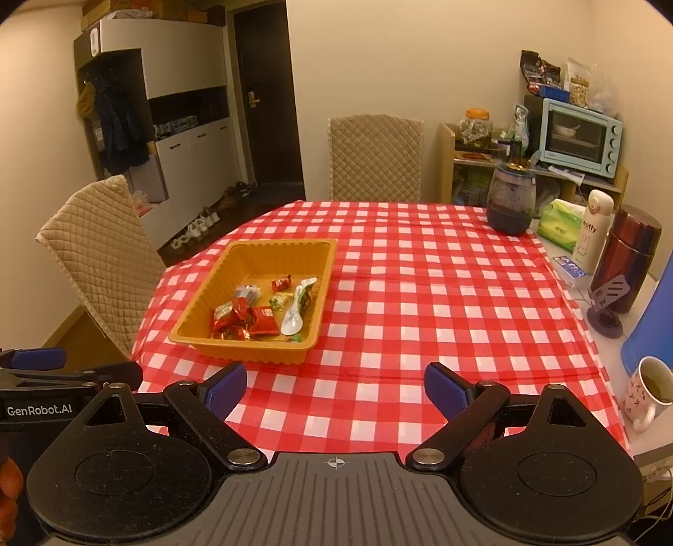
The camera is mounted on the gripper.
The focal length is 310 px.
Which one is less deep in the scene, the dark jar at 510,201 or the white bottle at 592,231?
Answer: The white bottle
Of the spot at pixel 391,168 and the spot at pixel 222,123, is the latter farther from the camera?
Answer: Yep
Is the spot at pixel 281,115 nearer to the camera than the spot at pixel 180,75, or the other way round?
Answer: The spot at pixel 180,75
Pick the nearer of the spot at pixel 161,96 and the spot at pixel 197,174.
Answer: The spot at pixel 161,96
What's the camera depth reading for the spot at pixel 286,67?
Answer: 2.63 m
